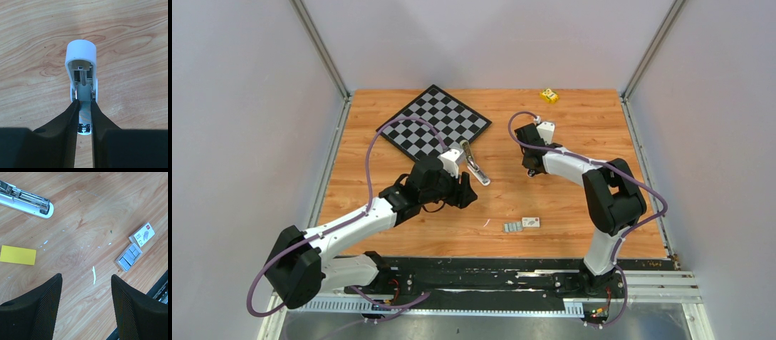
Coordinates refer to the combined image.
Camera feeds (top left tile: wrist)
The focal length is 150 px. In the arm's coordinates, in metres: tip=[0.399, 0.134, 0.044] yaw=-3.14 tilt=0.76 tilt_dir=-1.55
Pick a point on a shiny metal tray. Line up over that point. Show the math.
Shiny metal tray: at (84, 92)
Where the gripper would land: (86, 97)
Offset right in the picture: about 0.000 m
Offset up in the picture: about 0.010 m
Picture right, in the arm's axes = (cos(yaw), sin(yaw)) = (cos(-3.14), sin(-3.14)) = (-1.000, -0.002)
Picture up, in the arm's axes = (-sin(yaw), cos(yaw)) = (0.002, -1.000)
Move = offset right * picture right + offset up * picture up = 0.000 * (-1.000, -0.002) + 0.010 * (0.002, -1.000) = (0.000, -0.010) m
Goal = tip + move = (0.399, 0.134) + (0.000, -0.010) = (0.399, 0.124) m
Length of the move = sqrt(0.000^2 + (-0.010)^2) = 0.010 m
Lined up to begin with (within 0.02 m)? 0.010 < 0.02, so yes
